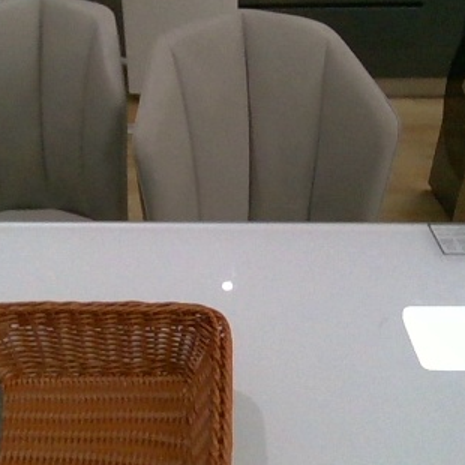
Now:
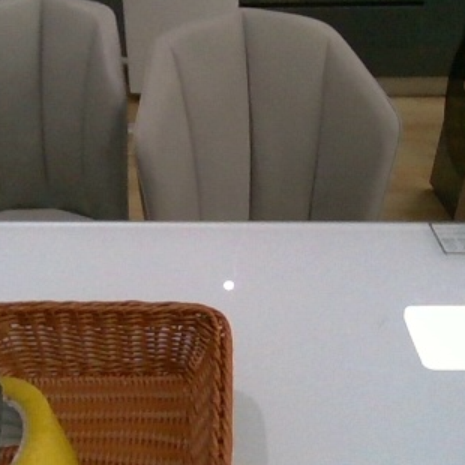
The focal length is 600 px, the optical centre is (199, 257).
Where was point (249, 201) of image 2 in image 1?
[248, 202]
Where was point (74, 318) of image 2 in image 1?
[74, 319]
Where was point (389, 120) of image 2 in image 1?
[388, 121]
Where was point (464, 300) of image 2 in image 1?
[463, 301]
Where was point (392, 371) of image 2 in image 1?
[391, 371]
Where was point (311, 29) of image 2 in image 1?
[310, 30]
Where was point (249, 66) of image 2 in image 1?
[249, 67]
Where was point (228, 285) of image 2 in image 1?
[227, 286]
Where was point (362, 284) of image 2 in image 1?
[361, 284]
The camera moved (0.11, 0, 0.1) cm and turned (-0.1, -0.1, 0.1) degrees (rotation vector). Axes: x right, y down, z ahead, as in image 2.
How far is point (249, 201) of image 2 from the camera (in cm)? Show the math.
In image 1: (248, 202)
Lens distortion: small
Corrected for the turn = (248, 202) rotated by (0.1, 0.1, -0.1) degrees = (249, 201)
Shift in x = 249 - 249 = 0 px, too small to triangulate
Estimated depth ≈ 112.2 cm
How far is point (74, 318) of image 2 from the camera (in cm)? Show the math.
In image 1: (74, 319)
Lens distortion: small
Corrected for the turn = (74, 319) rotated by (0.1, 0.1, -0.1) degrees = (75, 318)
Shift in x = 75 - 74 = 1 px, too small to triangulate
Estimated depth ≈ 53.6 cm
